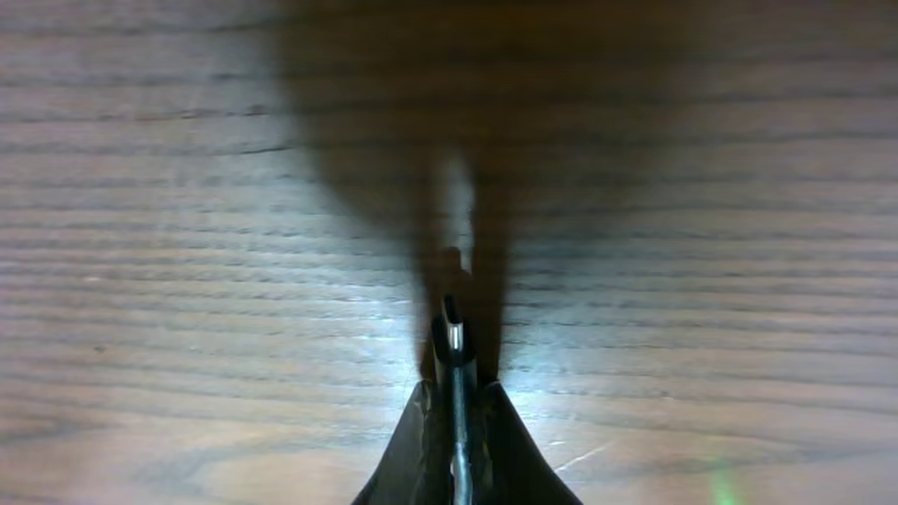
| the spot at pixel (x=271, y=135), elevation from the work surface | 0.00m |
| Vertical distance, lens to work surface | 0.05m |
